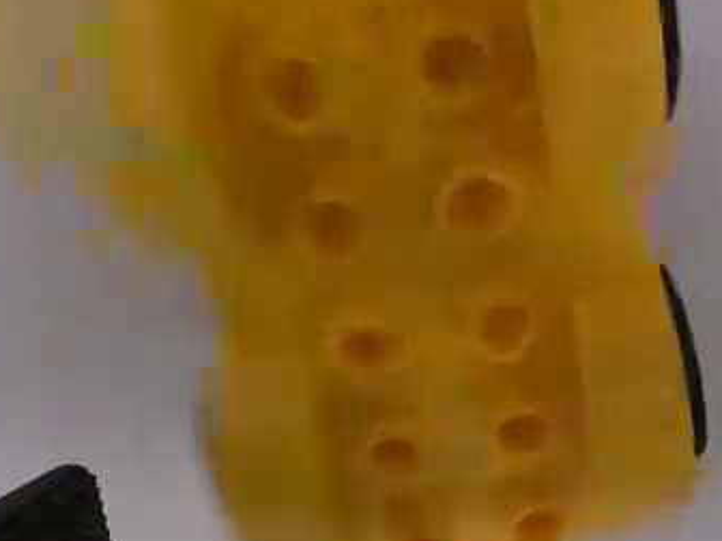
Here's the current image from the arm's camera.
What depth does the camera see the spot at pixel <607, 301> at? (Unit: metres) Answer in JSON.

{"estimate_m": 0.09}

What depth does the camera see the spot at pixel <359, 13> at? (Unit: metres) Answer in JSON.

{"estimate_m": 0.08}

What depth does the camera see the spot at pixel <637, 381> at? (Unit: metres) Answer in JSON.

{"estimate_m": 0.09}

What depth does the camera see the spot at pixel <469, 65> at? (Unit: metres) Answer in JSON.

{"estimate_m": 0.08}

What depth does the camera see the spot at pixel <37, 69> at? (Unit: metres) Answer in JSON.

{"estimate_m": 0.11}

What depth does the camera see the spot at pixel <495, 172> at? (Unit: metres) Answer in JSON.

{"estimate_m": 0.08}

